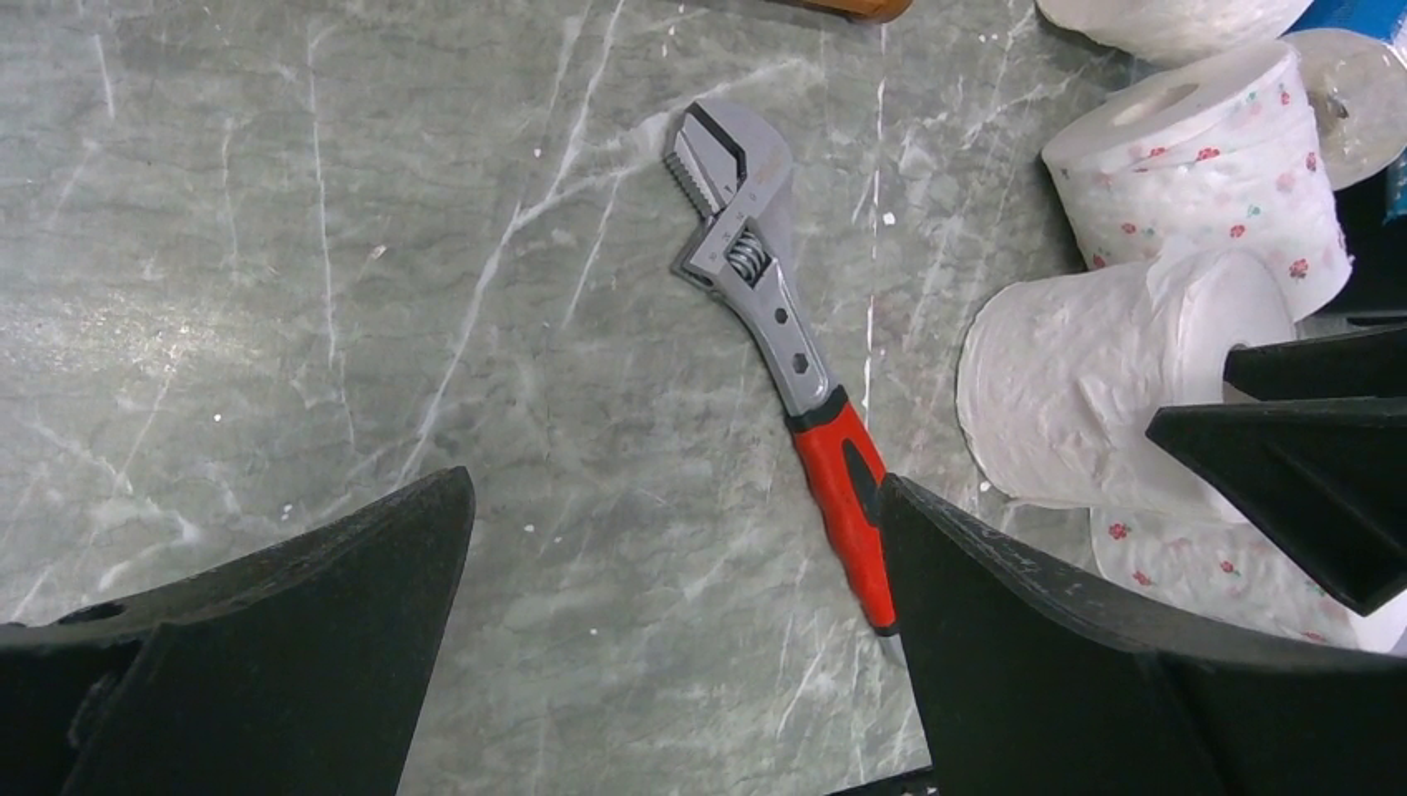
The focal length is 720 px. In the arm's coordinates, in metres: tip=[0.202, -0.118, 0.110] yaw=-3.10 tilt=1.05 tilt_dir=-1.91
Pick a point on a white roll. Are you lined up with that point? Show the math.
White roll: at (1188, 165)
Where the gripper would land, going straight down: (512, 465)
Offset right in the image ≈ 0.271 m
Offset up in the image ≈ 0.133 m
Image right, in the arm's axes = (cos(yaw), sin(yaw)) = (cos(-3.10), sin(-3.10)) = (-0.999, -0.042)
Image up, in the arm's axes = (-sin(yaw), cos(yaw)) = (0.042, -0.999)
Move = offset right * image right + offset up * image up = 0.271 * (-0.999, -0.042) + 0.133 * (0.042, -0.999) = (-0.265, -0.144) m
Target = tip + move = (0.202, -0.118) + (-0.265, -0.144) = (-0.063, -0.262) m
Distance to move = sqrt((-0.265)^2 + (-0.144)^2) = 0.302 m
Lined up (within 0.02 m)? 0.302 >= 0.02, so no
